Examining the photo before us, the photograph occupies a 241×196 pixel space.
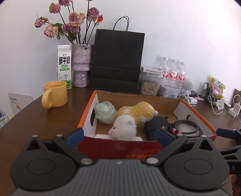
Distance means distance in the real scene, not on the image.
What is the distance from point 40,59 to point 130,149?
2.726 feet

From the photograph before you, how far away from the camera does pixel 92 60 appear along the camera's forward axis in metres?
0.543

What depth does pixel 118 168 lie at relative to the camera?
0.052 metres

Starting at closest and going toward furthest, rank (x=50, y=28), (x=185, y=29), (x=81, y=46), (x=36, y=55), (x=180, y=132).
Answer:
1. (x=180, y=132)
2. (x=50, y=28)
3. (x=81, y=46)
4. (x=185, y=29)
5. (x=36, y=55)

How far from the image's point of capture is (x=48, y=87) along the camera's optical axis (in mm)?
378

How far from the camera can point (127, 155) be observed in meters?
0.186

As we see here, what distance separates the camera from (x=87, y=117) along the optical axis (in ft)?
0.776

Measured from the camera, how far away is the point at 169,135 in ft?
0.337

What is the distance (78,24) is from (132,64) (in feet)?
1.097

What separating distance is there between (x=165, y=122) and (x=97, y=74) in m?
0.417

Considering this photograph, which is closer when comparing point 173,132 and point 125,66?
point 173,132

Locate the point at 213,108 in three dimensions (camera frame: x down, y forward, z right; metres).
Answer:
(0.052, 0.554, 0.628)

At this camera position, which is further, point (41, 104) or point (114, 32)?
point (114, 32)

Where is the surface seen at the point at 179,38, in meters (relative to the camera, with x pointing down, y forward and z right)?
(-0.403, 0.568, 0.385)

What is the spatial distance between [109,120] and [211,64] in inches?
34.12

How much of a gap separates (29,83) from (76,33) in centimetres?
60.5

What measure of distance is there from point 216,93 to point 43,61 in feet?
4.392

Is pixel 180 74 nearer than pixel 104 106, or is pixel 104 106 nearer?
pixel 104 106

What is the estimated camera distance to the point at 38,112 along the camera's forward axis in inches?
12.52

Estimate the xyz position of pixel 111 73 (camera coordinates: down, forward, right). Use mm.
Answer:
(-139, 565, -40)

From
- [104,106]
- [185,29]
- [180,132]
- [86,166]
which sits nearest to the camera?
[86,166]

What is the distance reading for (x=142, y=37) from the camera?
0.484 metres

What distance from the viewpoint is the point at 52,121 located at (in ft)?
0.964
